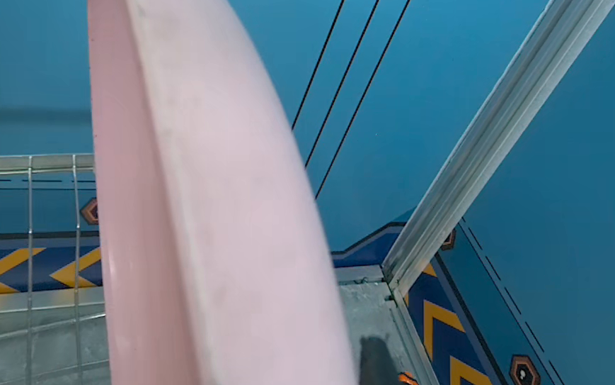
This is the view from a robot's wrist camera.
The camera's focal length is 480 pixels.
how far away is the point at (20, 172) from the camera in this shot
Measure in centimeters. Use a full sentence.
The camera sees the point at (20, 172) at a depth of 29.6 centimetres.

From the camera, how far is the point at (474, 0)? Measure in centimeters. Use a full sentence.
The point at (474, 0) lies at roughly 48.4 centimetres from the camera.

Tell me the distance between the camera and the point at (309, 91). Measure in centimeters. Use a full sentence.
The estimated depth of the point at (309, 91) from the camera is 51.6 centimetres.

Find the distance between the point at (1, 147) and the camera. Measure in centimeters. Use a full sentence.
The camera's distance to the point at (1, 147) comes out to 45.5 centimetres.

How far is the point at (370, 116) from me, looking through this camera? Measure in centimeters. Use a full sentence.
Relative to the camera, the point at (370, 116) sits at a depth of 57.3 centimetres.

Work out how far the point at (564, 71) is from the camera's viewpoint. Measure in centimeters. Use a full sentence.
The point at (564, 71) lies at roughly 53.8 centimetres from the camera.

